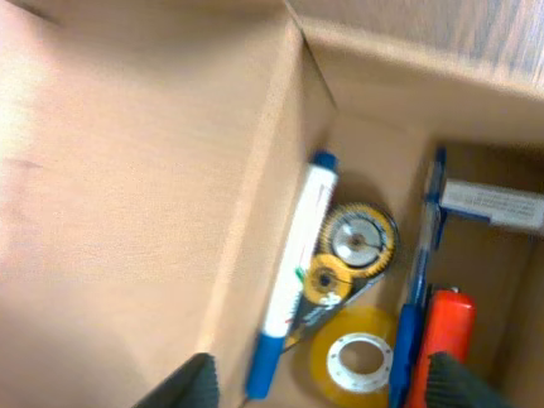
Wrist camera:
In the gripper's frame, the white-and-blue marker located at 321,177's up/down displacement from the approach line is 3 millimeters up.
The box located at 130,115 is positioned to the gripper's left.
The move that takes the tool tip to the yellow tape roll located at 355,389, in its own frame, is 17 millimeters right, 110 millimeters down and 96 millimeters forward.
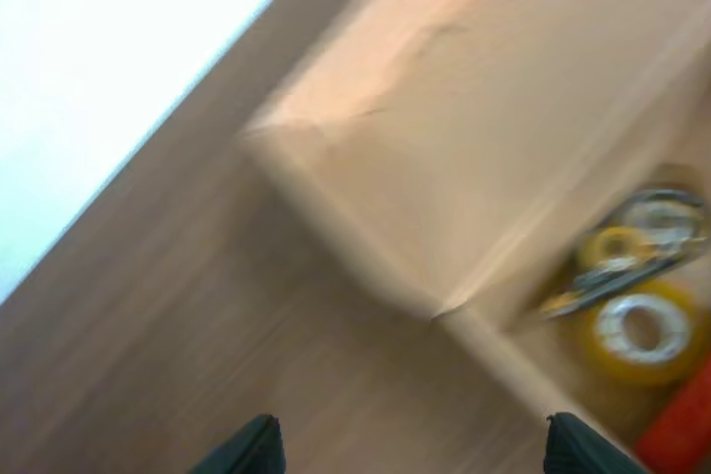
The yellow tape roll located at 642,331 is positioned to the gripper's right.
